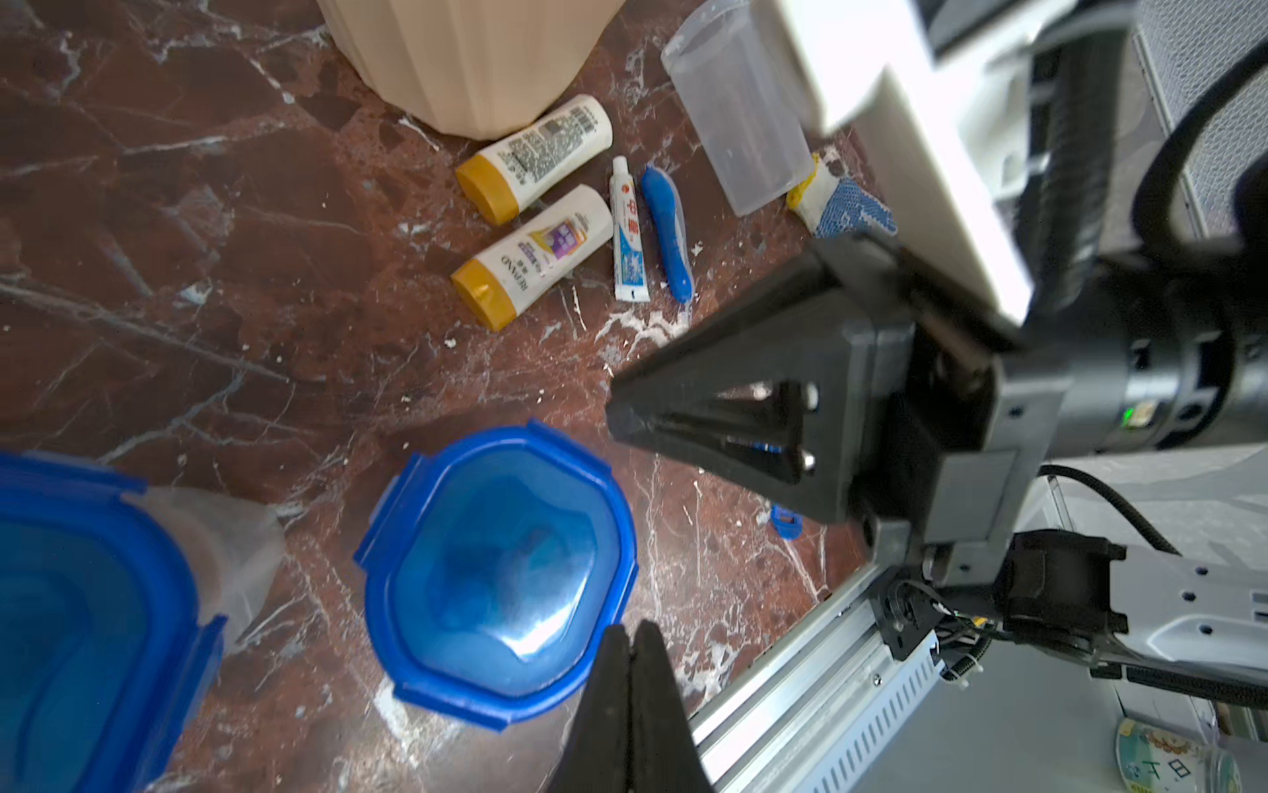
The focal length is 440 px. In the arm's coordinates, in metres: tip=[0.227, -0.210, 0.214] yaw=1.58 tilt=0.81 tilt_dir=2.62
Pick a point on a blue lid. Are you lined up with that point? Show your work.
Blue lid: pixel (495, 554)
Going straight down, the gripper lands at: (547, 594)
Error right in the image ≈ -0.017 m
Error up in the image ≈ 0.012 m
Image right, in the arm's axes = (cos(yaw), sin(yaw)) = (cos(1.58), sin(1.58)) = (-0.009, 1.000)
Image up, in the arm's axes = (-sin(yaw), cos(yaw)) = (-1.000, -0.009)
Move = error right × image right + error up × image up = -0.017 × (-0.009, 1.000) + 0.012 × (-1.000, -0.009) = (-0.012, -0.017) m
New position = tip + move = (0.227, -0.210) + (-0.012, -0.017) = (0.215, -0.227) m
Length of the move = √((-0.012)² + (-0.017)²) = 0.021 m
Lined up (within 0.02 m)? 0.021 ≥ 0.02, so no
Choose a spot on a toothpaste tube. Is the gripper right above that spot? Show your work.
Toothpaste tube: pixel (627, 240)
Going straight down, the gripper lands at: (547, 594)
Error right in the image ≈ 0.097 m
Error up in the image ≈ 0.208 m
Image right, in the arm's axes = (cos(yaw), sin(yaw)) = (cos(1.58), sin(1.58)) = (-0.009, 1.000)
Image up, in the arm's axes = (-sin(yaw), cos(yaw)) = (-1.000, -0.009)
Move = error right × image right + error up × image up = 0.097 × (-0.009, 1.000) + 0.208 × (-1.000, -0.009) = (-0.209, 0.095) m
New position = tip + move = (0.227, -0.210) + (-0.209, 0.095) = (0.018, -0.115) m
Length of the move = √((-0.209)² + 0.095²) = 0.230 m
Lined up (within 0.02 m)? 0.230 ≥ 0.02, so no
